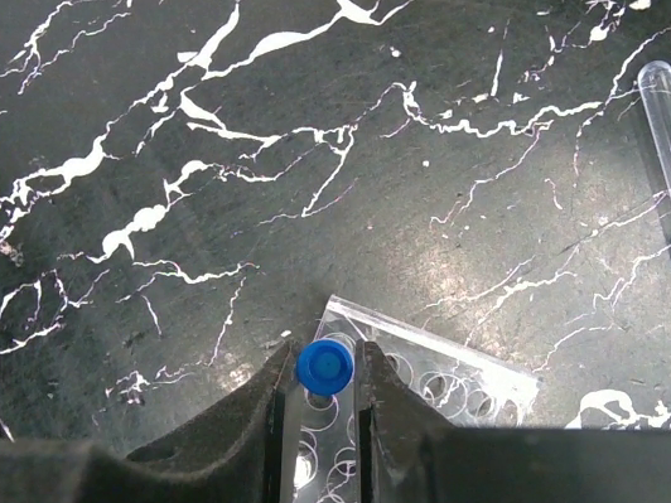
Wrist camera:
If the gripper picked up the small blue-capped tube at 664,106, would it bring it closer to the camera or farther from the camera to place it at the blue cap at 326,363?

closer

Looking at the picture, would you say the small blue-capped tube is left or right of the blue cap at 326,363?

right

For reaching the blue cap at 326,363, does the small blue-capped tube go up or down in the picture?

down

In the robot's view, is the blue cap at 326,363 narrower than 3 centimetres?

yep

